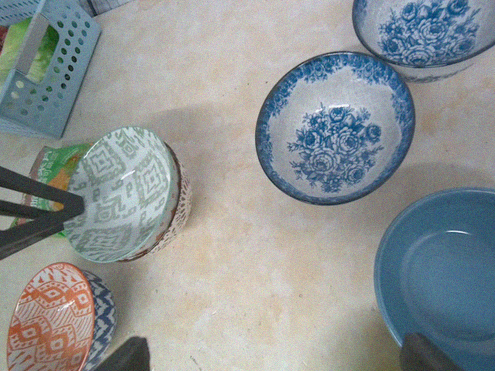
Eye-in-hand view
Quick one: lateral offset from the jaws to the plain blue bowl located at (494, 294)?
Right by 15.2 cm.

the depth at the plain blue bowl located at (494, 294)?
~17.9 cm.

